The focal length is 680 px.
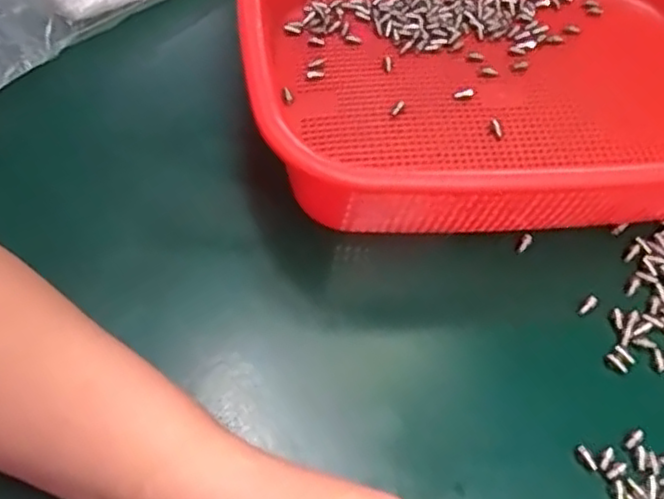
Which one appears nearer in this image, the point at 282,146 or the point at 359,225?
the point at 282,146

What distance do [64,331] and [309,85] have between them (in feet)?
0.644

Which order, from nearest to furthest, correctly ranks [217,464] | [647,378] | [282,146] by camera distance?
1. [217,464]
2. [282,146]
3. [647,378]

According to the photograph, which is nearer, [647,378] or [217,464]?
[217,464]

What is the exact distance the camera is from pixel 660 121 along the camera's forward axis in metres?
0.397

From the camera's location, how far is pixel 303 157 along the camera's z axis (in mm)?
275

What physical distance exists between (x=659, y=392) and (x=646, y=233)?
0.083m

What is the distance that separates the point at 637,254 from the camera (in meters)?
0.346

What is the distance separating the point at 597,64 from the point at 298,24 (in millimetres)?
176

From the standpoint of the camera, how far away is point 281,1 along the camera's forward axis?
390 millimetres

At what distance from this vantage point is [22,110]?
1.186 ft

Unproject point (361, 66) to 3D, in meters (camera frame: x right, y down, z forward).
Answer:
(0.016, -0.104, 0.382)

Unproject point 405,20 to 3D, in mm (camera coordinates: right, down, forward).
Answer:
(43, -137, 403)

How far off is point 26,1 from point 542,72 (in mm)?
304

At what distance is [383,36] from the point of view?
0.396 meters

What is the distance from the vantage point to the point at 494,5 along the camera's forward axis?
0.415m

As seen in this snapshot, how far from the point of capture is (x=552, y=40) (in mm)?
404

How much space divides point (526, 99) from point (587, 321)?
0.424ft

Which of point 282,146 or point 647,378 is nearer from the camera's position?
point 282,146

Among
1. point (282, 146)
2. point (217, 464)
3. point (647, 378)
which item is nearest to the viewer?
point (217, 464)

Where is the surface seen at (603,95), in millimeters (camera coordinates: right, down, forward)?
(154, -88, 394)

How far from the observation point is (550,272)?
33.9 centimetres

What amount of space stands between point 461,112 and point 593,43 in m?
0.104
